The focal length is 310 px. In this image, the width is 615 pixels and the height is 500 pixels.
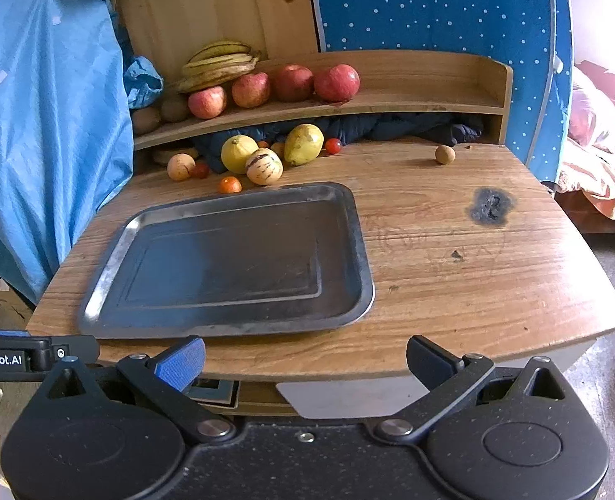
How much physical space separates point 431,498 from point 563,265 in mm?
325

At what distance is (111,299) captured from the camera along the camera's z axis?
0.295 meters

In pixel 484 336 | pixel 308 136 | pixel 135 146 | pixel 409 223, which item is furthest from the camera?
pixel 135 146

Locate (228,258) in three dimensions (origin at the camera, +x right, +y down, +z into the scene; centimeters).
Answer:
(-8.2, 0.9, 31.8)

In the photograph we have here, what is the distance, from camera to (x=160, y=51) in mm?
458

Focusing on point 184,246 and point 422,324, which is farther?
point 184,246

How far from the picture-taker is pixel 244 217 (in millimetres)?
365

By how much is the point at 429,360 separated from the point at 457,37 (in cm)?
57.1

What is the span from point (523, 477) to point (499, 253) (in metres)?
0.286

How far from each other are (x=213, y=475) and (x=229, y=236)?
318 mm

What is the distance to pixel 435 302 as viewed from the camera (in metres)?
0.244

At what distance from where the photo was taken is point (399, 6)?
1.261 ft

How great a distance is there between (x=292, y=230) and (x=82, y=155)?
1.277 ft

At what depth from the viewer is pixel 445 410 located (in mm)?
60

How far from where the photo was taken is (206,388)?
1.100 ft

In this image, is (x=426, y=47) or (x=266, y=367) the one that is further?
(x=426, y=47)

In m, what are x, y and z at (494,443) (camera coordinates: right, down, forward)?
(0.037, 0.037, 0.044)

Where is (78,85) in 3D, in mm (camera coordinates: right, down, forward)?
(-385, -284, 363)

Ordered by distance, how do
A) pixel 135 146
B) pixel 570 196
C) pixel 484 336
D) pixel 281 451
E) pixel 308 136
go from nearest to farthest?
pixel 281 451 < pixel 484 336 < pixel 308 136 < pixel 135 146 < pixel 570 196

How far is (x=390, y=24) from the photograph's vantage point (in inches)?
16.29

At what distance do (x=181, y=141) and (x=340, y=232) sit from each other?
36.9 centimetres

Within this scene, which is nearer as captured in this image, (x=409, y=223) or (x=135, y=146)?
(x=409, y=223)

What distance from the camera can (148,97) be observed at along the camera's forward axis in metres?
0.461
